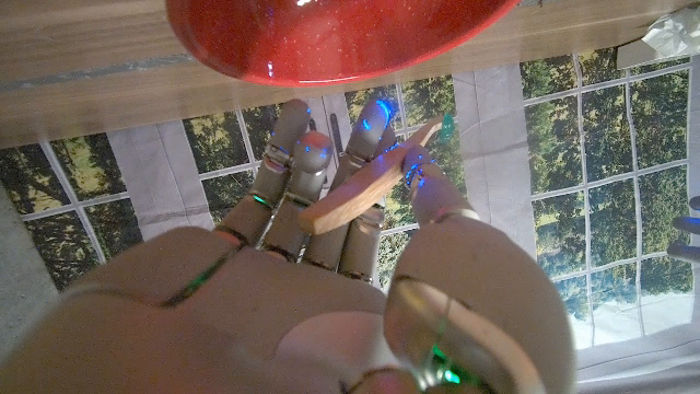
Along the camera's viewing axis, the spot at (186, 151) is 50.6 cm out.
Along the camera's viewing axis, the spot at (179, 175) is 51.4 cm out.
Along the camera's viewing axis, the spot at (538, 134) is 54.5 cm out.
